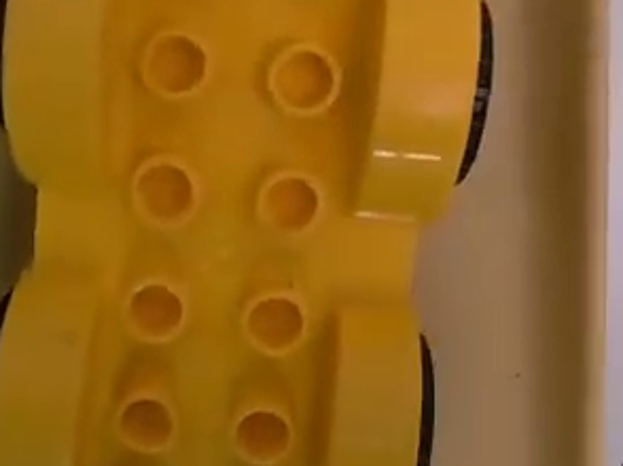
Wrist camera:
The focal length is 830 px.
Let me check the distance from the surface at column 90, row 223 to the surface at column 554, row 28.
7.4 centimetres
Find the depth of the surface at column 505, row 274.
13.5 centimetres
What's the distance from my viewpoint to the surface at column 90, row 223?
11.0 centimetres
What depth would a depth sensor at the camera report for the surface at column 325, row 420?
11.0 centimetres
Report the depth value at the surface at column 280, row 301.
11.2 centimetres
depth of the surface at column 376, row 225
11.1 centimetres
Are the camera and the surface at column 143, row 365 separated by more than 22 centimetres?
no
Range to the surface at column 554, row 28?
12.6 centimetres
